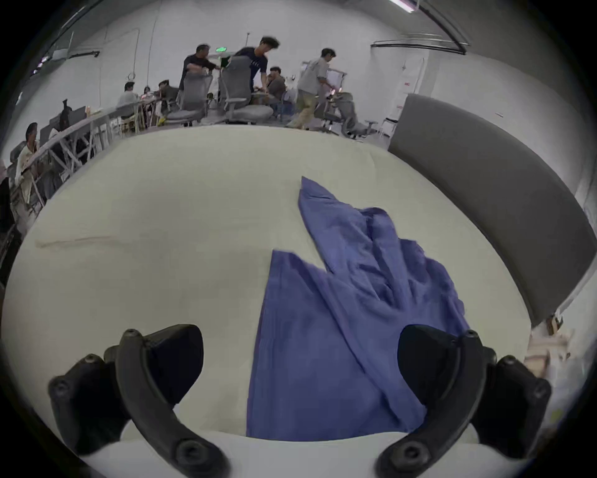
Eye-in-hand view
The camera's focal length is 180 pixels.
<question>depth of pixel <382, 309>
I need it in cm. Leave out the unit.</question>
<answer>21.3</answer>
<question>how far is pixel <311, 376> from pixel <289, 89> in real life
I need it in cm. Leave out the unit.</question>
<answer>697.3</answer>
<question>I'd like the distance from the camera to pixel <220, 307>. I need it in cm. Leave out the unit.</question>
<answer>18.8</answer>
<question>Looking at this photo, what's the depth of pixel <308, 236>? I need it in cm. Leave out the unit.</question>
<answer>30.2</answer>
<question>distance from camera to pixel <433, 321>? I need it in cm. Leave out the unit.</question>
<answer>20.9</answer>
